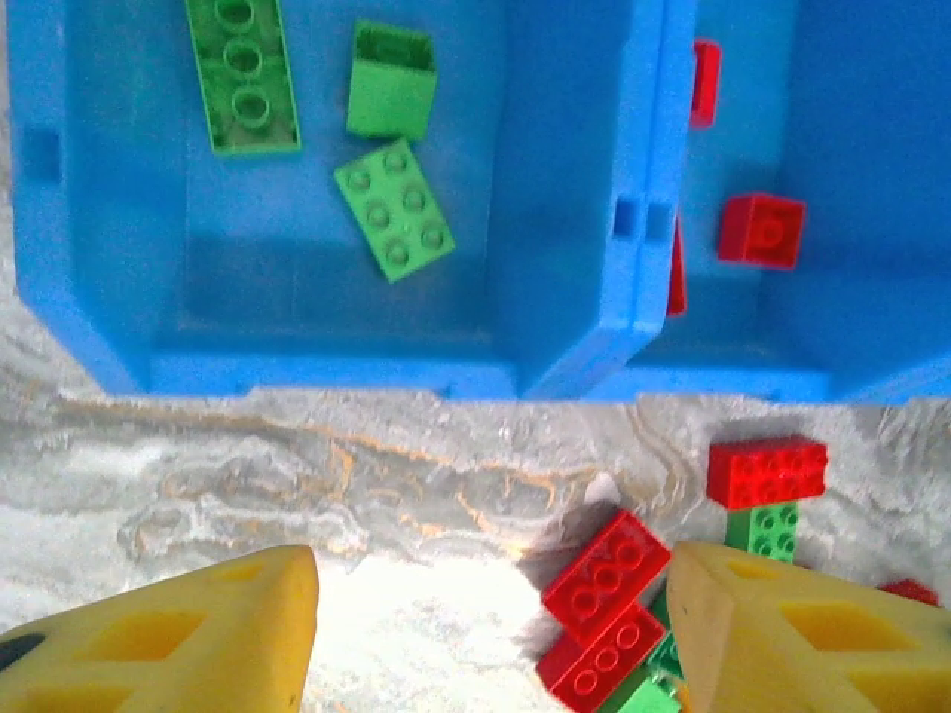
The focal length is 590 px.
Suppose a haze effect is added that grows stronger toward the bottom of the picture; which of the small green brick near (648, 689) or the green lego near (391, 201) looks hazier?
Options: the green lego | the small green brick
the small green brick
Suppose a light puff of air blows the small green brick near (648, 689) slightly toward the camera's right. Do the small green brick near (648, 689) and the green lego near (391, 201) end up further apart or closer together?
Options: further apart | closer together
further apart
Which side of the small green brick near (648, 689) would I tap, right or left as seen in the image, to move it farther from the green lego near (391, 201)?
Options: left | right
left
